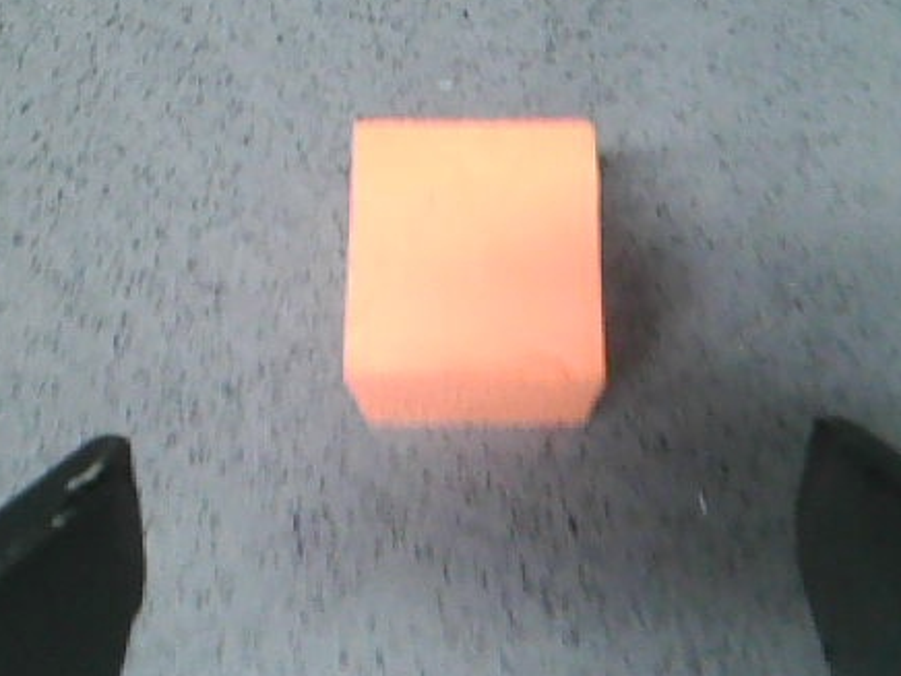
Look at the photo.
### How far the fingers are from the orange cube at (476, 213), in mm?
Approximately 128 mm.

